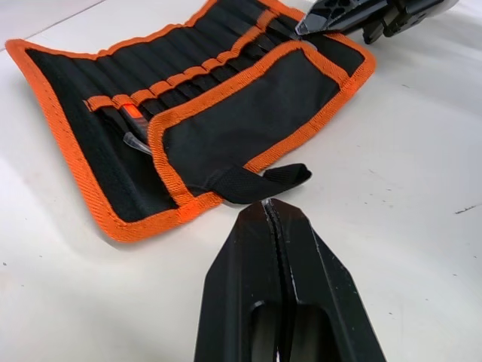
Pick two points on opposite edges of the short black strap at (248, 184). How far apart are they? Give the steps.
Physical size ≈ 5.4 cm
Endpoints: (206, 185), (303, 183)
Apparent size = √((303 − 206)² + (185 − 183)²) = 97 px
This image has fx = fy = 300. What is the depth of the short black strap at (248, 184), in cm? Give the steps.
Depth = focal length × physical size / apparent size = 300 × 5.4 / 97 = 16.7 cm
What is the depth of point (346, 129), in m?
0.199
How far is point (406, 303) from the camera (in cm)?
13.5
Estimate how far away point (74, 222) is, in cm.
14.7
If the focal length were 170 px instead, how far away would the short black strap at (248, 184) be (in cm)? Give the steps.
Depth = focal length × physical size / apparent size = 170 × 5.4 / 97 = 9.5 cm
